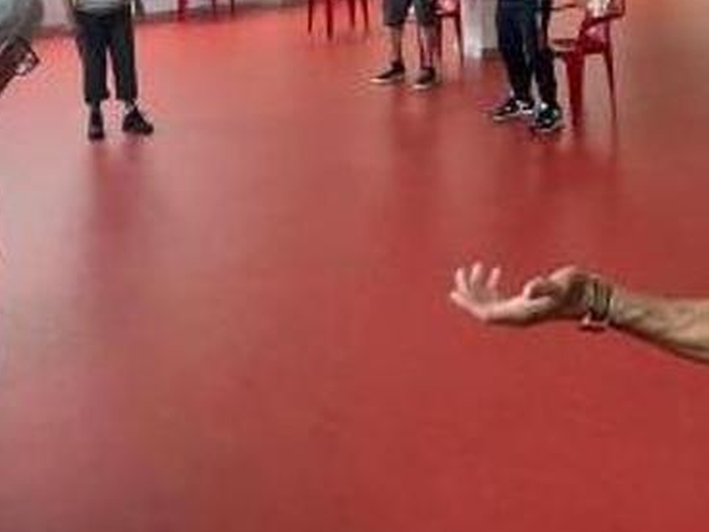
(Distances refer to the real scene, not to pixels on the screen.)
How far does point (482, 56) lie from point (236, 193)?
4.95 meters

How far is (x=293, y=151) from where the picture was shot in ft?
28.4

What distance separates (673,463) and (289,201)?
3.81m

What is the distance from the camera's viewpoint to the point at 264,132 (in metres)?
9.32

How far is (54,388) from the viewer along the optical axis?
16.0 ft

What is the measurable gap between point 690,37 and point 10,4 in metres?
11.0

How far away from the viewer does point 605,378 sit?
14.9ft

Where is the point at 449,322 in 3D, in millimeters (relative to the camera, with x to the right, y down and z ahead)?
(329, 195, 5250)

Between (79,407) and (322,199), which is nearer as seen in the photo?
(79,407)

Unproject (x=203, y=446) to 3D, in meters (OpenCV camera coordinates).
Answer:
(-0.39, 0.48, 4.23)

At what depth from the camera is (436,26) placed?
11277 millimetres

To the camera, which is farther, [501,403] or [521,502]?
[501,403]

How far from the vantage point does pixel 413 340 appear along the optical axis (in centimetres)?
509

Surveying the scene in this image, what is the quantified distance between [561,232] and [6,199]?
2951 mm

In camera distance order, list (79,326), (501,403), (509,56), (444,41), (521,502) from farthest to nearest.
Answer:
1. (444,41)
2. (509,56)
3. (79,326)
4. (501,403)
5. (521,502)

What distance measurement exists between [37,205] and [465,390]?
363 centimetres

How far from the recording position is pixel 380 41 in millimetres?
13918

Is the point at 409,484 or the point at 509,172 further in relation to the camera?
the point at 509,172

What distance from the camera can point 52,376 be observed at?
498cm

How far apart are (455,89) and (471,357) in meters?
6.01

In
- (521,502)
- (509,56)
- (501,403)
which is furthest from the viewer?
(509,56)

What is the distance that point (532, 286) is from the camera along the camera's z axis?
1.53 m

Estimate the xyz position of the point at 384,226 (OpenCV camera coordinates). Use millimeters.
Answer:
(136, -172, 6705)
